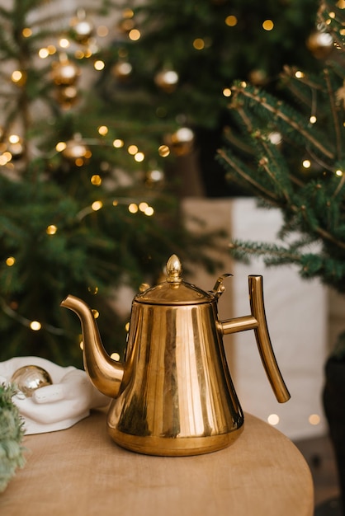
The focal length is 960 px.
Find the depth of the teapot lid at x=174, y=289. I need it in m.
0.994 m.

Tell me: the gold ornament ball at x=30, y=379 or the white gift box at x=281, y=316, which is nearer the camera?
The gold ornament ball.

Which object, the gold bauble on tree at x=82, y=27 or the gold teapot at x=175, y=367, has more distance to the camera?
The gold bauble on tree.

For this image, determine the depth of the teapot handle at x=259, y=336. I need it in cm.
101.2 cm.

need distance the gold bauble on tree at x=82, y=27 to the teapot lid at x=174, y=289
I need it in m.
0.928 m.

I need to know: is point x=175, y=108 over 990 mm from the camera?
Yes.

